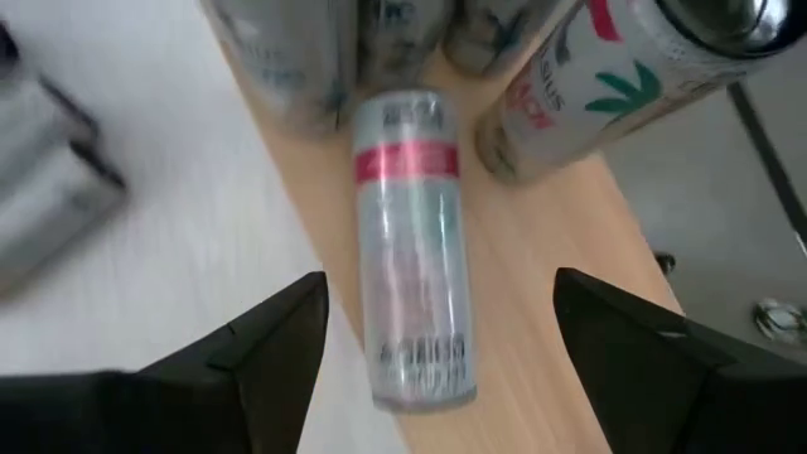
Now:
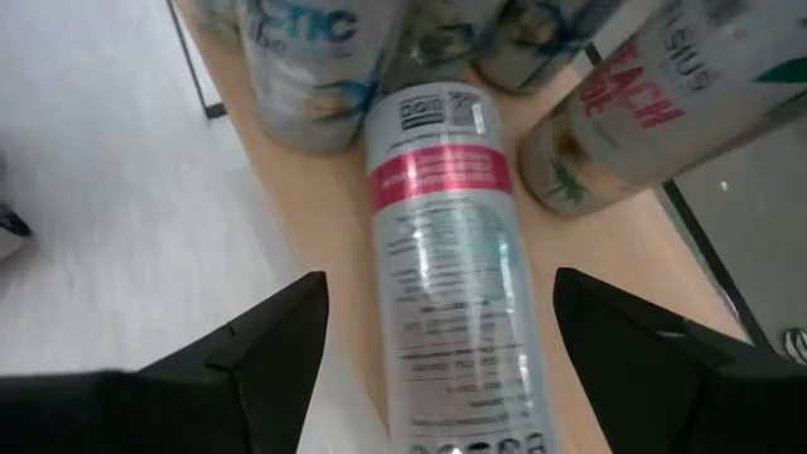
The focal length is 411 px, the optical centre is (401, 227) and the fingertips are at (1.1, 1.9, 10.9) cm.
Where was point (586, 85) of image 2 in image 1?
[510, 86]
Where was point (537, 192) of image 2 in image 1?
[489, 165]
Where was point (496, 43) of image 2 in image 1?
[455, 38]
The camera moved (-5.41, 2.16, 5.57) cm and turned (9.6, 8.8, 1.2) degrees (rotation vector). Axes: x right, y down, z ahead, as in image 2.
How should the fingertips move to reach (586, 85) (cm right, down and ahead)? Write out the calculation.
In image 1: (510, 86)
Lens distortion: small
Without the rotation = (510, 86) rotated by (-9.6, -8.8, -1.2) degrees = (439, 161)
Shift in x = 439 − 586 = -147 px
Pixels from centre = 439 − 401 = 38 px
Depth = (focal length × move right − pixels from centre × move ahead) ÷ shift = (411 × (-5.41) − 38 × 5.57) ÷ (-147) = (-2223.51 − 211.66) ÷ (-147) = -2435.17 ÷ (-147) = 16.6 cm
Right of the camera = (x − centre x) × depth ÷ focal length = (586 − 401) × 16.6 ÷ 411 = 7.5 cm
Down from the camera = (y − centre y) × depth ÷ focal length = (85 − 227) × 16.6 ÷ 411 = -5.7 cm
From the fingertips = (right, down, depth) − fingertips = (7.5, -5.7, 16.6) − (1.1, 1.9, 10.9) = (6.4, -7.6, 5.7) cm
Between the fingers? no
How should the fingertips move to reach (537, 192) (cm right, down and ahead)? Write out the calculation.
In image 1: (489, 165)
Lens distortion: small
Without the rotation = (489, 165) rotated by (-9.6, -8.8, -1.2) degrees = (423, 234)
Shift in x = 423 − 537 = -114 px
Pixels from centre = 423 − 401 = 22 px
Depth = (focal length × move right − pixels from centre × move ahead) ÷ shift = (411 × (-5.41) − 22 × 5.57) ÷ (-114) = (-2223.51 − 122.54) ÷ (-114) = -2346.05 ÷ (-114) = 20.6 cm
Right of the camera = (x − centre x) × depth ÷ focal length = (537 − 401) × 20.6 ÷ 411 = 6.8 cm
Down from the camera = (y − centre y) × depth ÷ focal length = (192 − 227) × 20.6 ÷ 411 = -1.8 cm
From the fingertips = (right, down, depth) − fingertips = (6.8, -1.8, 20.6) − (1.1, 1.9, 10.9) = (5.7, -3.7, 9.7) cm
Between the fingers? no
